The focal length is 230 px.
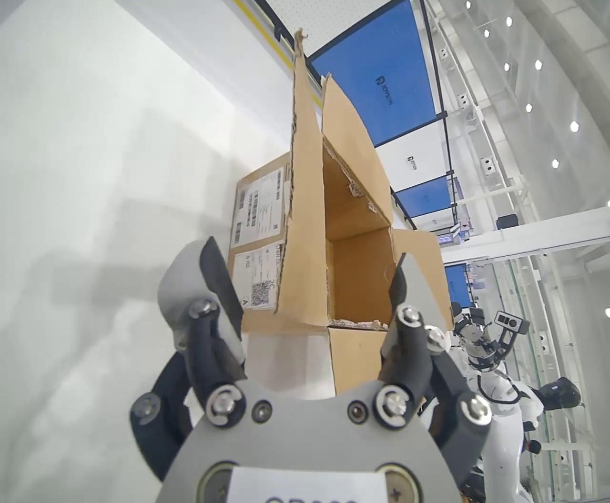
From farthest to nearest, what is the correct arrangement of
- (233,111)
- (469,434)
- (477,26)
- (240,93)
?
(477,26) > (240,93) > (233,111) > (469,434)

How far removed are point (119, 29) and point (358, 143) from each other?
352 mm

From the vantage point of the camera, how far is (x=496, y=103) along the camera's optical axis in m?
5.666

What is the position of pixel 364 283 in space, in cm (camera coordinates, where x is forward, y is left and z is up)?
(50.7, -12.0, -7.1)

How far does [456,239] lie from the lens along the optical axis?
232.54 inches

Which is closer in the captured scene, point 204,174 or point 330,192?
point 204,174

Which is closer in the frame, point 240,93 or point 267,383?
point 267,383

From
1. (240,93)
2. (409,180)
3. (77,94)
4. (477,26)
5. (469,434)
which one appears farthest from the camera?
(477,26)

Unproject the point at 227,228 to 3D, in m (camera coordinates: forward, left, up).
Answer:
(0.332, 0.122, 0.034)

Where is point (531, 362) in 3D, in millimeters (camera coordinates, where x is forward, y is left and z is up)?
(5672, -5942, -2989)

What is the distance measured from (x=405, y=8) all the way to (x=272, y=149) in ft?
7.367

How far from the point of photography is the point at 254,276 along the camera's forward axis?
272 millimetres

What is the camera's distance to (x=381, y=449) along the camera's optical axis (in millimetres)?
56

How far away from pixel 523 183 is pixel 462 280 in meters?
2.857

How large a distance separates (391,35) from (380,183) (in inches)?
89.35

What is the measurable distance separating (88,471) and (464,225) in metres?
7.050

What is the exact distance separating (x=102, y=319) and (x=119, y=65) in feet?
0.923

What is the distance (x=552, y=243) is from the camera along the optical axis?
16.111ft

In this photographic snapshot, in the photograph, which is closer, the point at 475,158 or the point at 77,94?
the point at 77,94

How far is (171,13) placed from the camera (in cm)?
100.6

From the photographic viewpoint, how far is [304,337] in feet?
1.423

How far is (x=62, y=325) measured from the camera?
0.565ft

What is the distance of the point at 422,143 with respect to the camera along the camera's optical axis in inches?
122.83
